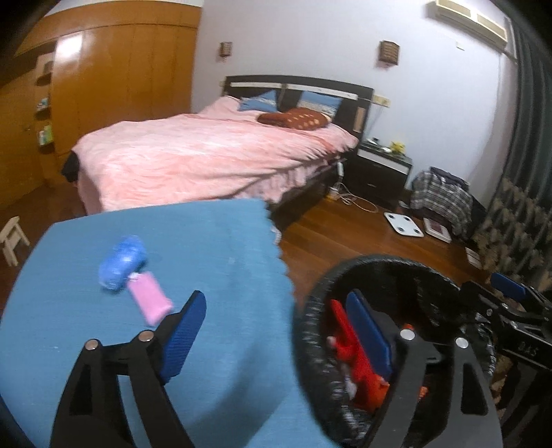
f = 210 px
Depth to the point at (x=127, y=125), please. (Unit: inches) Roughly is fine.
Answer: 48in.
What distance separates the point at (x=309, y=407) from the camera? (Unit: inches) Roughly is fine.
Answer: 6in.
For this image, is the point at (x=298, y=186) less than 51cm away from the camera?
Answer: No.
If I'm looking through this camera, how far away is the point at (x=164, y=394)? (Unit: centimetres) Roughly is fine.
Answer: 4cm.
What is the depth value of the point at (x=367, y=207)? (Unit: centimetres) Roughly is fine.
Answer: 164cm.
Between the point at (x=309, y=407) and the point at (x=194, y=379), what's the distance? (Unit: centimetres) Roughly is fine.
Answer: 12cm.
